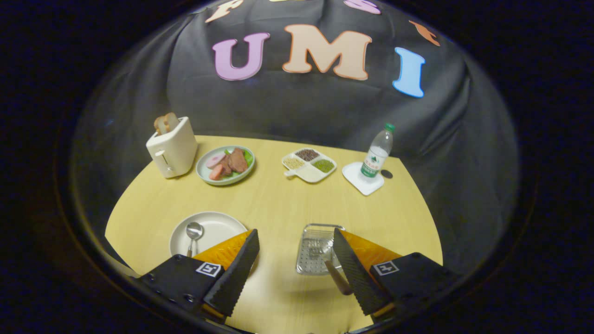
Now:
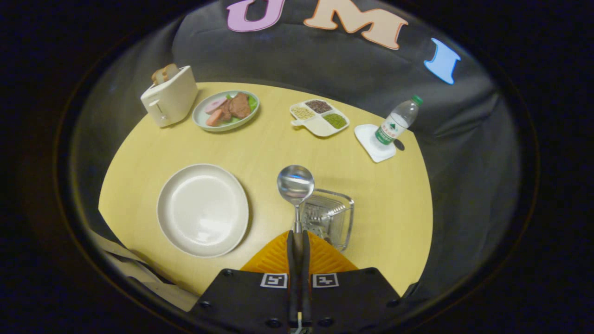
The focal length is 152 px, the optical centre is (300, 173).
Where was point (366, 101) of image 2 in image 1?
[349, 141]
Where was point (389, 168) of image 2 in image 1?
[380, 197]
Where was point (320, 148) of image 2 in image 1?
[313, 192]
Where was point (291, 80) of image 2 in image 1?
[279, 132]
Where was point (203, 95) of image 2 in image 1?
[203, 150]
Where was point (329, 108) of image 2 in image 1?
[317, 155]
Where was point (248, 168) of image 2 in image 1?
[251, 216]
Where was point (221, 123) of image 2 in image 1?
[223, 177]
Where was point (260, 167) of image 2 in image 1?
[262, 214]
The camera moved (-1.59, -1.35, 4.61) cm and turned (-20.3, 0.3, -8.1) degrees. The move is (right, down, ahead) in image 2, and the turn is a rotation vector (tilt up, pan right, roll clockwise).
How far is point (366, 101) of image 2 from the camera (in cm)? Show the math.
In image 1: (349, 141)
Lens distortion: too large to triangulate
Estimated depth ≈ 54.1 cm
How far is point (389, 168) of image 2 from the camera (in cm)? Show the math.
In image 1: (380, 197)
Lens distortion: too large to triangulate
Estimated depth ≈ 39.7 cm
